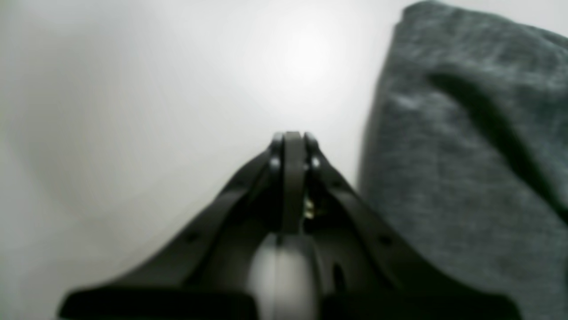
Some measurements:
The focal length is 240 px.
point 327,22 to point 302,146 dist (cm): 6.7
camera depth of point 387,241 (cm): 6.2
estimated depth of point 362,54 (cm): 11.8
true distance point 362,54 to point 534,76 (cm): 8.3
point 302,146 camera depth (cm): 10.0
point 42,206 camera distance (cm): 12.5
distance from camera to point 327,22 (cm): 11.9
